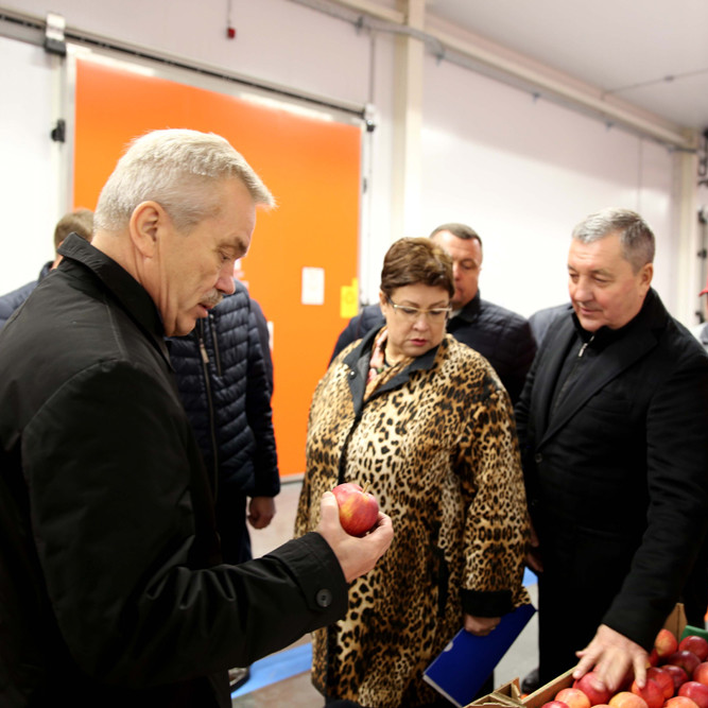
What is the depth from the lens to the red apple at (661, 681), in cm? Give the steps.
Edge pixels: (650, 667), (673, 696)
Physical size parallel to the image plane ≈ 7.5 cm
Size in the image = √((673 - 650)² + (696 - 667)²) = 37 px
Focal length ≈ 660 px
Distance = focal length · physical size / size in the image = 660 · 7.5 / 37 = 133.8 cm
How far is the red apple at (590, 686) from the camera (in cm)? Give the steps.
Edge pixels: (583, 676), (606, 703)
Physical size parallel to the image plane ≈ 7.0 cm
Size in the image = √((606 - 583)² + (703 - 676)²) = 35 px
Distance = focal length · physical size / size in the image = 660 · 7.0 / 35 = 132.0 cm
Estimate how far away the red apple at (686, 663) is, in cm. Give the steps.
Edge pixels: (669, 657), (694, 671)
Physical size parallel to the image plane ≈ 6.3 cm
Size in the image = √((694 - 669)² + (671 - 657)²) = 29 px
Distance = focal length · physical size / size in the image = 660 · 6.3 / 29 = 143.4 cm
